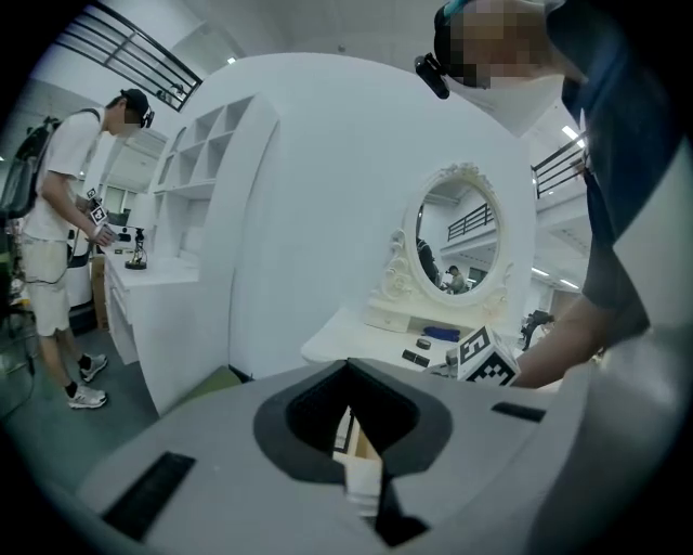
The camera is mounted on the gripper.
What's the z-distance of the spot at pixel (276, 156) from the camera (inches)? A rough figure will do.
I'd estimate 33 in.
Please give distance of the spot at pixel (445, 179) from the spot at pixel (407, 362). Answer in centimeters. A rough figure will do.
Somewhere around 81 cm.
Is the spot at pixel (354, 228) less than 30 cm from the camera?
nope
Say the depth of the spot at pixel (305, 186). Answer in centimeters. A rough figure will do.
The depth is 80 cm.
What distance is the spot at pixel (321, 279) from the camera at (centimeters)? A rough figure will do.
Maybe 80 cm.
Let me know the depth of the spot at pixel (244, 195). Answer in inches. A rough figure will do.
Close to 32 in.
